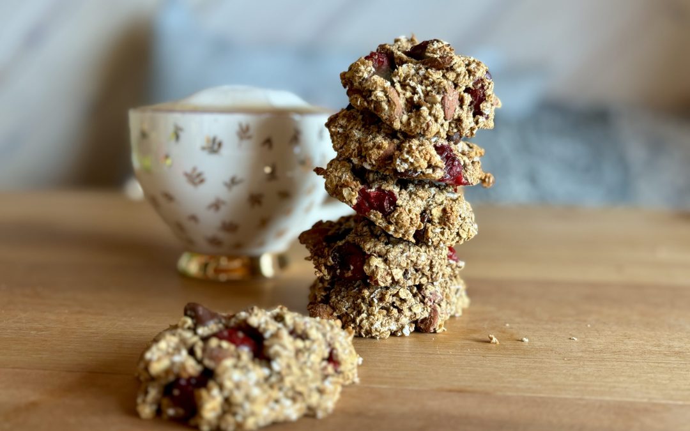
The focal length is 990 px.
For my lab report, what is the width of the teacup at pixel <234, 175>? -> 10.0cm
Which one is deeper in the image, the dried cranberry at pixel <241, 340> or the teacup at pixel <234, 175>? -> the teacup
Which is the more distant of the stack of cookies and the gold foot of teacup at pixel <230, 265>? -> the gold foot of teacup
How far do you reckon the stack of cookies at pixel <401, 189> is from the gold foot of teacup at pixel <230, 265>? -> 11.9cm
